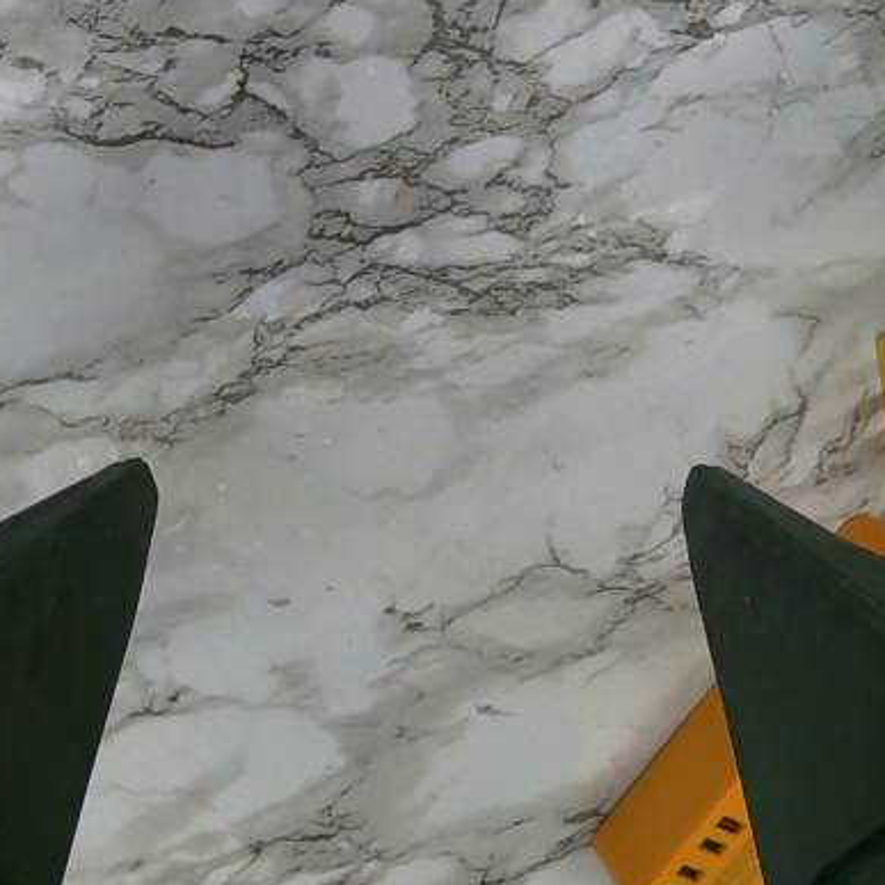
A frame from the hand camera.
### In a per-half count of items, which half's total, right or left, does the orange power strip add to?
Right

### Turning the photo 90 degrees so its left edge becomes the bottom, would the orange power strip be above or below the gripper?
Above

